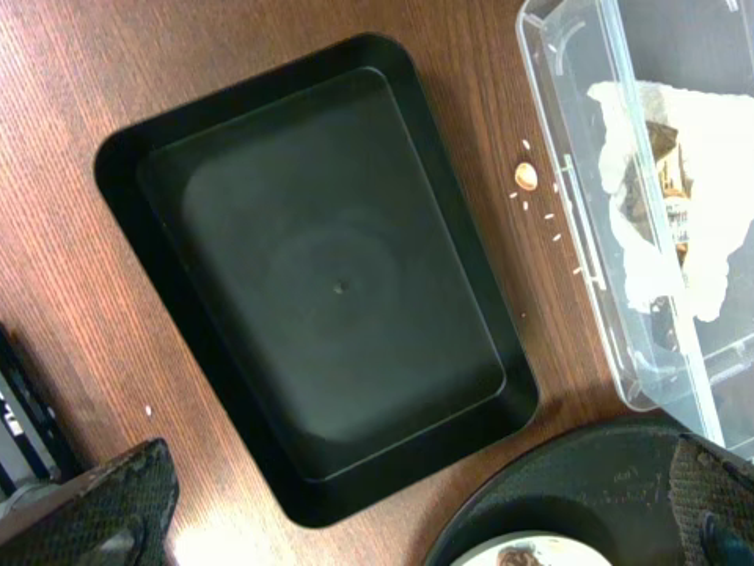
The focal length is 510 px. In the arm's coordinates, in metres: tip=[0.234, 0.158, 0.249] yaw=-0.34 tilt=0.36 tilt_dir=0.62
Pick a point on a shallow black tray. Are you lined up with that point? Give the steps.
Shallow black tray: pixel (280, 189)
Where the gripper would land: (343, 273)
Error right in the image ≈ -0.039 m
Error up in the image ≈ 0.056 m
Image right, in the arm's axes = (cos(yaw), sin(yaw)) = (cos(-0.34), sin(-0.34)) = (0.943, -0.333)
Image up, in the arm's axes = (-sin(yaw), cos(yaw)) = (0.333, 0.943)
Move = error right × image right + error up × image up = -0.039 × (0.943, -0.333) + 0.056 × (0.333, 0.943) = (-0.018, 0.066) m
Target = tip + move = (0.234, 0.158) + (-0.018, 0.066) = (0.216, 0.224) m
Distance to move = √((-0.018)² + 0.066²) = 0.068 m
Lined up (within 0.02 m)? 0.068 ≥ 0.02, so no
